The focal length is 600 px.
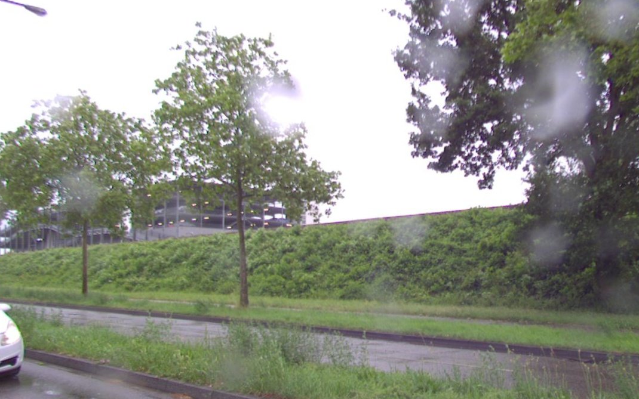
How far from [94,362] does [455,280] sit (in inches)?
940

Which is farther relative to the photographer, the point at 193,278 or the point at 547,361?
the point at 193,278

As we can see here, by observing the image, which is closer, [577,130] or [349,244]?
[577,130]

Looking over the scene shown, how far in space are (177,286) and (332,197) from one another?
2685 centimetres

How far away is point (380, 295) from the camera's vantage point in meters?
32.6

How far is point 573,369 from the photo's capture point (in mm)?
11512

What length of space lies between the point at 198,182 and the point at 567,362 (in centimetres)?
1920

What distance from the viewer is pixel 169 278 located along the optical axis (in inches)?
2121

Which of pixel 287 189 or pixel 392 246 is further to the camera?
pixel 392 246

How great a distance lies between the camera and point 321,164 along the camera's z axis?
25.0 m

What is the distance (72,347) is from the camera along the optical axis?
1029 cm

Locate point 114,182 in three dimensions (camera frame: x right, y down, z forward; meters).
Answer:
(-10.69, -0.79, 33.23)

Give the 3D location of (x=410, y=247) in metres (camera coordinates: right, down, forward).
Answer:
(5.47, 2.79, 35.25)

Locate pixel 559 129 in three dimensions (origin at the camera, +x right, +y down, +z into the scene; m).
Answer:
(7.74, -2.22, 18.70)

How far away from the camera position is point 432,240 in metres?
36.5

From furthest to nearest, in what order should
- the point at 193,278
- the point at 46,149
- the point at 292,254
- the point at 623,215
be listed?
1. the point at 193,278
2. the point at 292,254
3. the point at 46,149
4. the point at 623,215

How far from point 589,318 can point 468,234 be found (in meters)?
14.5

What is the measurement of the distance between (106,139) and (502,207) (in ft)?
74.7

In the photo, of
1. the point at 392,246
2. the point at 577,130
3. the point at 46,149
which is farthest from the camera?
the point at 392,246

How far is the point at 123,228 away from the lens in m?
36.5

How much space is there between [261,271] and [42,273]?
4697 cm

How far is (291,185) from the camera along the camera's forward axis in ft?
76.0

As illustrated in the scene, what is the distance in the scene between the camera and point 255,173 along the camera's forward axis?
2130 cm
